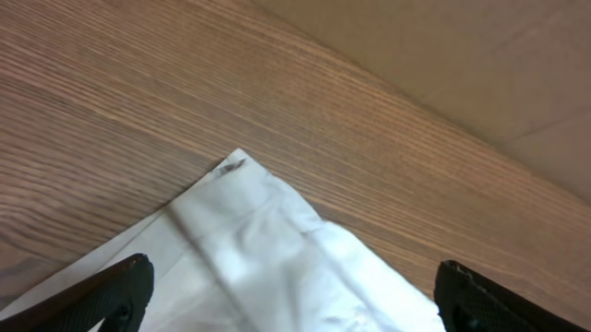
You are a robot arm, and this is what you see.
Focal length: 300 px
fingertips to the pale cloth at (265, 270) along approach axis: 8 centimetres
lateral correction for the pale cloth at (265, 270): left
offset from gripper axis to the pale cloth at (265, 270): left by 2 centimetres / down by 8 centimetres
